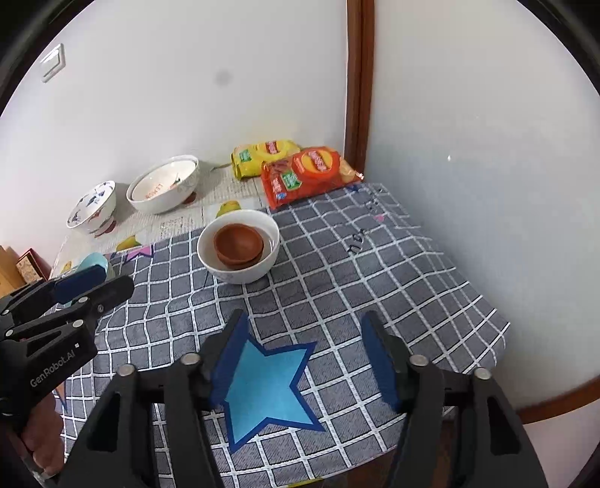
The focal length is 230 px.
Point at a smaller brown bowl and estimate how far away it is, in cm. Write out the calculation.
Pixel: (238, 244)
Edges: (216, 253), (262, 237)
Span in the image = √((262 - 216)² + (253 - 237)²) = 49 px
Real span ≈ 7.1 cm
Distance from the camera = focal length · real span / span in the image = 230 · 7.1 / 49 = 33.3 cm
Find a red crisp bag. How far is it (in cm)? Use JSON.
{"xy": [313, 172], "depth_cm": 43.9}
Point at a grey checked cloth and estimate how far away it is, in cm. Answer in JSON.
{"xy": [353, 255], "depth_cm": 35.5}
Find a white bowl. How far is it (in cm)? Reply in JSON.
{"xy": [267, 228], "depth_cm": 35.0}
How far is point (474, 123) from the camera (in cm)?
26.7
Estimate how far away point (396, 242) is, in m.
0.372
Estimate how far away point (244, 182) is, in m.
0.515
